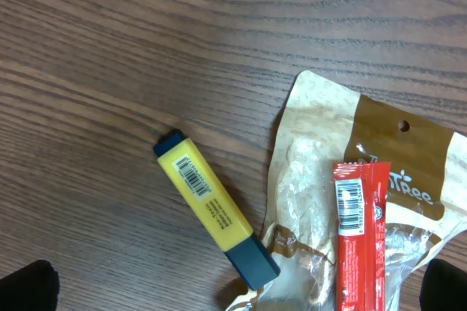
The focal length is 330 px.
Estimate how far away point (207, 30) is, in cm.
20.4
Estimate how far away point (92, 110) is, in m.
0.21
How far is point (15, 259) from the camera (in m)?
0.23
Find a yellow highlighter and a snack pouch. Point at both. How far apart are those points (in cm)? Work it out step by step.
Yellow highlighter: at (182, 162), depth ≈ 20.4 cm
Snack pouch: at (340, 127), depth ≈ 20.3 cm
Offset in the image plane ≈ 10.1 cm
Depth offset = 20.4 − 20.3 = 0.1 cm
Distance = √(offset in the image plane² + depth offset²) = √(10.1² + 0.1²) = 10.1 cm
